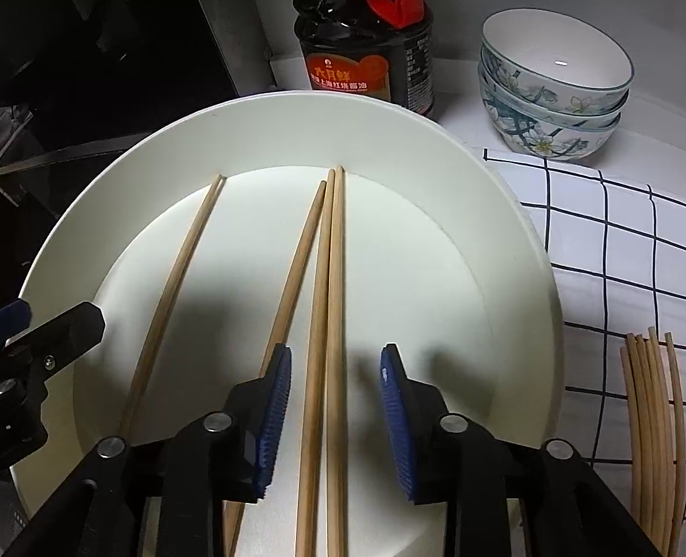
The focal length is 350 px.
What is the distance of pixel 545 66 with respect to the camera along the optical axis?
180 millimetres

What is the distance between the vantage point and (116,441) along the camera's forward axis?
0.063 meters

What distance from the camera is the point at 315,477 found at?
0.144m

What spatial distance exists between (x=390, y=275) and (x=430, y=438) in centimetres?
11.8

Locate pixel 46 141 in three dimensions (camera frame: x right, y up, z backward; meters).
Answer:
(-0.473, 0.220, -0.385)

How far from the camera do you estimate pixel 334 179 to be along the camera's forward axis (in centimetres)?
22.1

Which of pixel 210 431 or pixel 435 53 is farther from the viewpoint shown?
pixel 435 53

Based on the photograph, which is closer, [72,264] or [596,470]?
[596,470]

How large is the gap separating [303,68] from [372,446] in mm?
341

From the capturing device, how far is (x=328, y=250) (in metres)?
0.196

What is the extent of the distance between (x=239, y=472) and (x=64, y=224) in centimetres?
21.7

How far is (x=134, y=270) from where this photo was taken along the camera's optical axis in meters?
0.220

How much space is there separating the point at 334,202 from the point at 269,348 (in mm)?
95

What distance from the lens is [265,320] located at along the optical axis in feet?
0.610

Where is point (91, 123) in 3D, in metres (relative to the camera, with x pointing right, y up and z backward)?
(-0.325, 0.201, -0.339)

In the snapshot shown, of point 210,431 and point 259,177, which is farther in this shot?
point 259,177

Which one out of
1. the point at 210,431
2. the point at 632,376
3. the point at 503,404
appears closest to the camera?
the point at 210,431

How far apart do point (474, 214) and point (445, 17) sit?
0.216 m

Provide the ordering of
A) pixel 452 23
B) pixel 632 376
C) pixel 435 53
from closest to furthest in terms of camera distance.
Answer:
pixel 632 376
pixel 452 23
pixel 435 53

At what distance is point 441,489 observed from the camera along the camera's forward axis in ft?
0.219

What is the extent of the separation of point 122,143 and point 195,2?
9.27 inches

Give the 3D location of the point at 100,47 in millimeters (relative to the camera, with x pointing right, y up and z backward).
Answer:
(-241, 230, -234)

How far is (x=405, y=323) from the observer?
0.174 m
